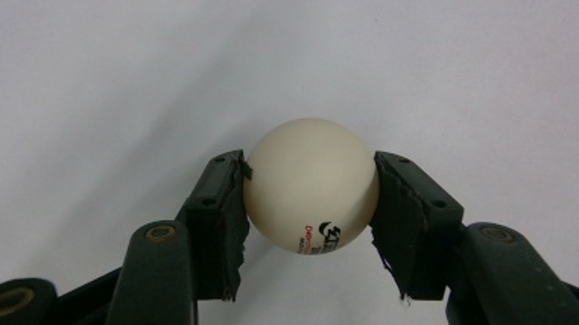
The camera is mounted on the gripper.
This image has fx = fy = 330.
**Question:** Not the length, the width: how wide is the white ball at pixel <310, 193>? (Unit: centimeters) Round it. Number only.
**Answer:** 3

